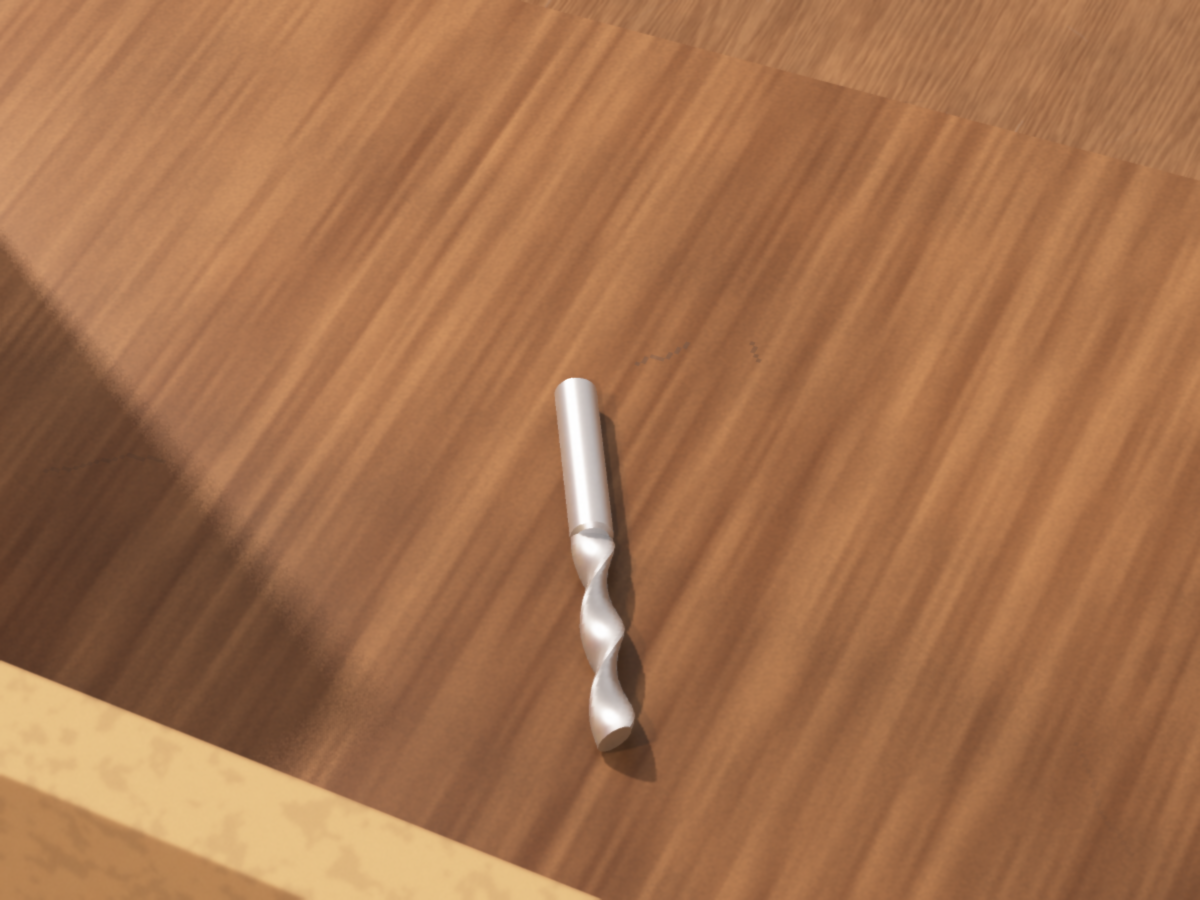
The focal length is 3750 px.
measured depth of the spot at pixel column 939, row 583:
538 mm
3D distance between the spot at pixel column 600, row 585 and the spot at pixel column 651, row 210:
85 mm
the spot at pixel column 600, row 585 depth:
532 mm
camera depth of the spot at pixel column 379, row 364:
572 mm
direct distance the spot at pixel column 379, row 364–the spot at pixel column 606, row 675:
76 mm
